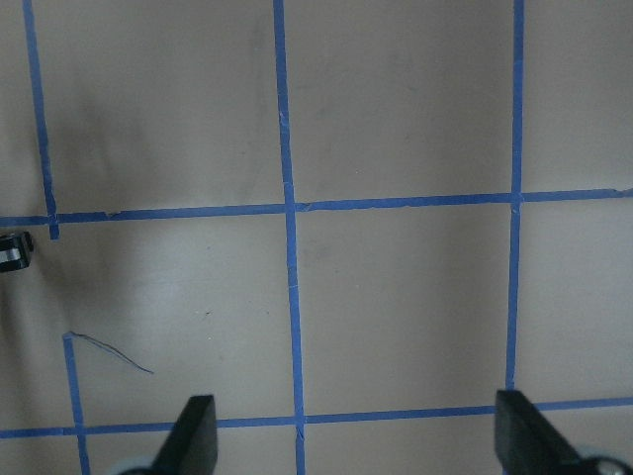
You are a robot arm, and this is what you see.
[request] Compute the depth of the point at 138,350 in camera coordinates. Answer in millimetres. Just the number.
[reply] 501
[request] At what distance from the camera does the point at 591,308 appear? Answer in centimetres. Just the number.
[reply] 50.8
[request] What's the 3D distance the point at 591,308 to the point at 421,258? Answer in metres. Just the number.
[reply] 0.201
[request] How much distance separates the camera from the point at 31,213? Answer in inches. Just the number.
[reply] 18.6
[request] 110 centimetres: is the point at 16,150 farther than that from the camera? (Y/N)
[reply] N
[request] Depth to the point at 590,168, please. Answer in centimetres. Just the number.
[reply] 48.1
